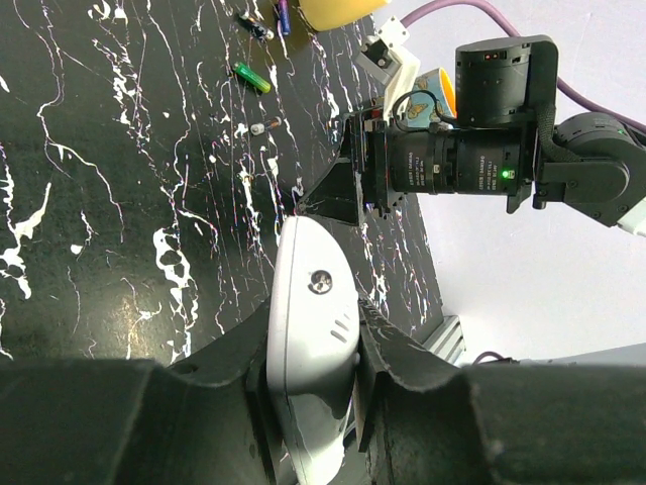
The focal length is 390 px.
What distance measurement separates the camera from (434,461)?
4.7 centimetres

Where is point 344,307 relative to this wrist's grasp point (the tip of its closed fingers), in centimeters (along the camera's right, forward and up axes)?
(0.7, -5.9, 0.5)

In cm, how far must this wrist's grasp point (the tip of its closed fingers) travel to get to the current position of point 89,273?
15.5

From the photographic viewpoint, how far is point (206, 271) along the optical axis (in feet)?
0.980

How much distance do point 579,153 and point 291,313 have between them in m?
0.288

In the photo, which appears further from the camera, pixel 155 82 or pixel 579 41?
pixel 579 41

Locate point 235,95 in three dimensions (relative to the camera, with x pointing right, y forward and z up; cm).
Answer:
(-8.3, 36.7, 14.1)

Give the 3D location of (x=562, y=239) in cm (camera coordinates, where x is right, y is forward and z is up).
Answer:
(42.7, 70.0, 1.1)

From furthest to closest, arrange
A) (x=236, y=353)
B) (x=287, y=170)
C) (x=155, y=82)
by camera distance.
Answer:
(x=287, y=170) > (x=155, y=82) > (x=236, y=353)

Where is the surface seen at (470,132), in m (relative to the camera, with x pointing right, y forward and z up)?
(0.118, 0.317, 0.092)

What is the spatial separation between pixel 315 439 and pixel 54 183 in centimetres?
21.2

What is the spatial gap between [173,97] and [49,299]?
176mm

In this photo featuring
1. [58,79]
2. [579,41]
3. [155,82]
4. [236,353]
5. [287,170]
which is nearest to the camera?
[236,353]

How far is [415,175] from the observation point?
343 millimetres

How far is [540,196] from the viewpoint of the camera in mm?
298

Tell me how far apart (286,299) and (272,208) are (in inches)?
11.83

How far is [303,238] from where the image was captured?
95 mm

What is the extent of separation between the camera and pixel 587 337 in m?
0.703

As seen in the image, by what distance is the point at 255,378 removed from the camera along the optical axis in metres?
0.073

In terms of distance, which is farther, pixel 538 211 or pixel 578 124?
pixel 538 211

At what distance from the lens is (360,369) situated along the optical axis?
0.097m

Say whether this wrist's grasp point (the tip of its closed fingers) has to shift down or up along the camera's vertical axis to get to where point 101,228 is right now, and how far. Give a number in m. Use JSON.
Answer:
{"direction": "up", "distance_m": 0.030}

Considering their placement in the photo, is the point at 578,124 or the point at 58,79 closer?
the point at 58,79

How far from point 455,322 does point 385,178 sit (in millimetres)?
547

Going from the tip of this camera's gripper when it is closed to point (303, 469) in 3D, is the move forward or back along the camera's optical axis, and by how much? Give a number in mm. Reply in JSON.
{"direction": "back", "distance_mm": 46}

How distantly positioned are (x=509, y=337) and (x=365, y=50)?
0.657m

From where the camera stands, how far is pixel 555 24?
663 millimetres
